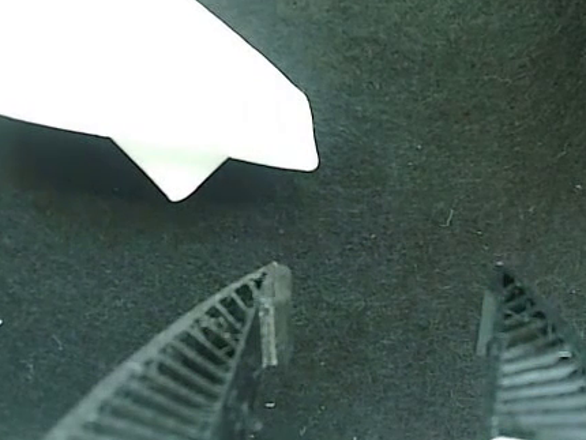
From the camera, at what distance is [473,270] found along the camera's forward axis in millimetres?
166

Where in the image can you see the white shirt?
(60,25)

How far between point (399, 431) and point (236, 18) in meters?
0.12

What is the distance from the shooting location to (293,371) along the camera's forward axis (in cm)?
17.2

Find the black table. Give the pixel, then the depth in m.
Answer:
(495,64), 0.155 m

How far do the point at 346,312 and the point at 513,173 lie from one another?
0.192ft

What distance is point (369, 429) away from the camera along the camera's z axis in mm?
174

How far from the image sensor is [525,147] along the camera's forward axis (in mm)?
159

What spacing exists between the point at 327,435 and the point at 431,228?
65 millimetres

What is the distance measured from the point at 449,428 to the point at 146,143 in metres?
0.11

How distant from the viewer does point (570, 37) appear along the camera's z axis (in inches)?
6.05

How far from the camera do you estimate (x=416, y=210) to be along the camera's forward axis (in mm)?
163

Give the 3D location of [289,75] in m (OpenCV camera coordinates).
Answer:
(-0.001, -0.037, 0.157)

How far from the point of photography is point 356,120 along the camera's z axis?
15.8 cm

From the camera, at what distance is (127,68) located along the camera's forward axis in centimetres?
14.0

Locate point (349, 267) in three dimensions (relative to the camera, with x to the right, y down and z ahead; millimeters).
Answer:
(15, 13, 166)
